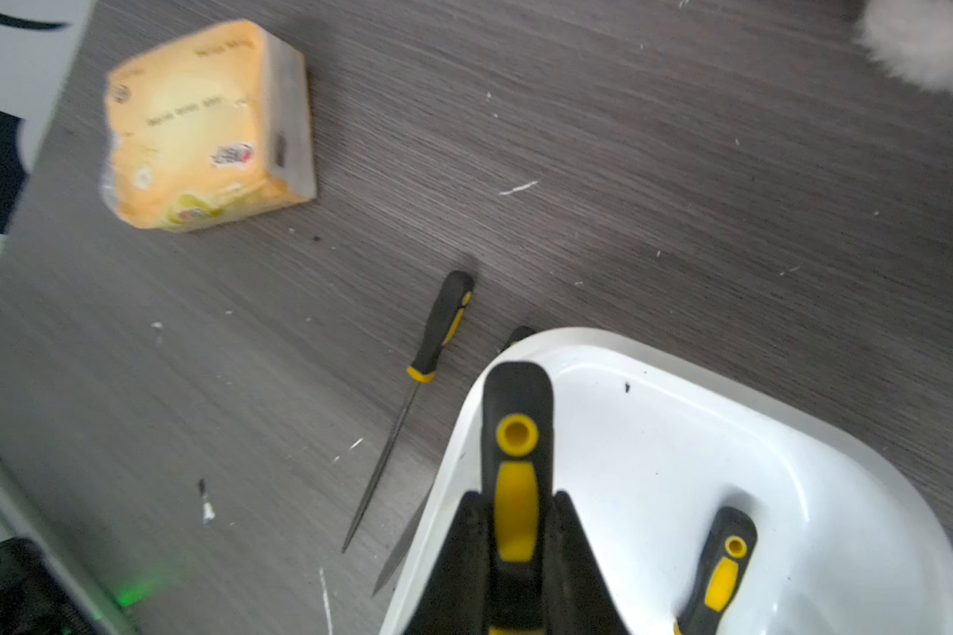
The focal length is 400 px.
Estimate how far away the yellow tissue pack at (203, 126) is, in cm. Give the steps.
Real size ≈ 12.7 cm
Opposite edges: (112, 135), (309, 116)
Size in pixels = √((309 − 112)² + (135 − 116)²) = 198 px
Distance = focal length × real size / size in pixels = 400 × 12.7 / 198 = 25.7 cm
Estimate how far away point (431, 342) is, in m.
0.219
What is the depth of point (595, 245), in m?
0.212
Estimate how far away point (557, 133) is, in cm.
22.2
